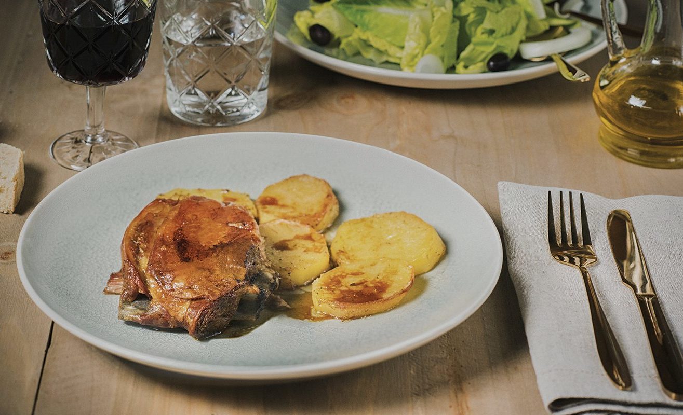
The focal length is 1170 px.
the white onion slice at (x=555, y=43) distance from lens ... 0.964 m.
the gold fork depth (from camera) ... 0.720 m.
closer to camera (the spot at (x=390, y=34) vs the spot at (x=93, y=247)) ... The spot at (x=93, y=247).
